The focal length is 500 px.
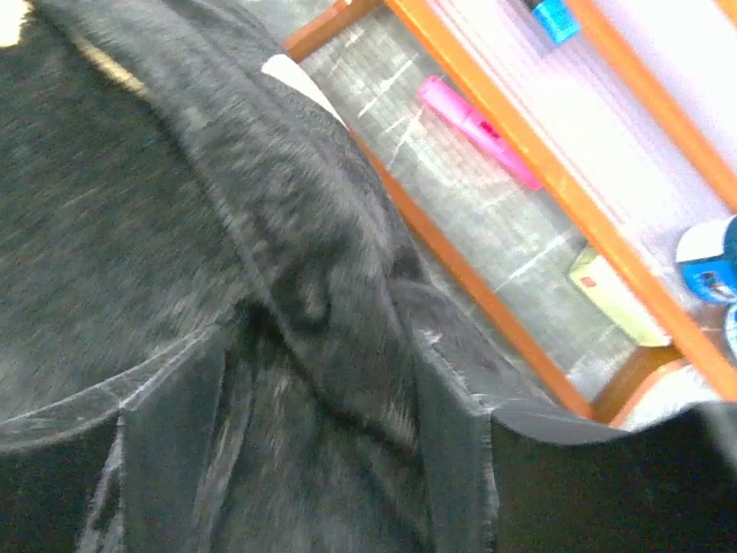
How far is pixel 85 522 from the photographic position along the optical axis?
0.064m

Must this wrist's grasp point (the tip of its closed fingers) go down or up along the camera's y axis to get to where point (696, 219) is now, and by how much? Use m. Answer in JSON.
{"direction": "up", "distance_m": 0.064}

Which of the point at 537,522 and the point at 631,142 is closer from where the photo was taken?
the point at 537,522

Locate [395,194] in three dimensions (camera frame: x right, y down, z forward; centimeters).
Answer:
(2.6, -8.2, 49.7)

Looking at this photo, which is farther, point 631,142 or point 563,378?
point 563,378

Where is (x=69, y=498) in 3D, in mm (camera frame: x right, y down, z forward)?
(-37, 27, 59)

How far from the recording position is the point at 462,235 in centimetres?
52.7

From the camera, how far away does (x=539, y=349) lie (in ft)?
1.704

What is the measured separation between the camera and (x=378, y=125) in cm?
51.7

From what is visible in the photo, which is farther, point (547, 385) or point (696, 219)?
point (547, 385)

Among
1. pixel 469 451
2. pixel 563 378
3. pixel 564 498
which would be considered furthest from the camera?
pixel 563 378

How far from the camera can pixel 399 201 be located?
49.8 centimetres

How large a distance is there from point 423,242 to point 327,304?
0.376 m

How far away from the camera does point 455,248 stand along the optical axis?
52.2cm

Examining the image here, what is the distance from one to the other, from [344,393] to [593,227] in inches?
12.19

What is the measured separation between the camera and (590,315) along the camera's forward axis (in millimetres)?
555

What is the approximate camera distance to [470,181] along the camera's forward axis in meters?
0.537

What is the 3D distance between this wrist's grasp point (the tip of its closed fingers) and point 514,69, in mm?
330

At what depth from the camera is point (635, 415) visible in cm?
50.9

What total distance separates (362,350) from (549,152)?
0.304m

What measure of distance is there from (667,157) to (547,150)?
0.118 m

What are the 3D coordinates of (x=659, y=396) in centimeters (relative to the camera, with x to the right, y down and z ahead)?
(29.2, 12.1, 51.8)

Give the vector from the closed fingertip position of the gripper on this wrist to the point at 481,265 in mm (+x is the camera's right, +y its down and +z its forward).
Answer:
(132, -29, 380)

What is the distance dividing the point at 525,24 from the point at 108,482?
1.421 feet

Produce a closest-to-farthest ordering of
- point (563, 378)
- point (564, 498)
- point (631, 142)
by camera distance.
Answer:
point (564, 498)
point (631, 142)
point (563, 378)

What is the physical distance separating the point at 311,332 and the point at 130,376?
49 mm

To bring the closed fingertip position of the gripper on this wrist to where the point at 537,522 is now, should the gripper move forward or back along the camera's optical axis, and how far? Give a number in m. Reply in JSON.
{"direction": "back", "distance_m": 0.089}
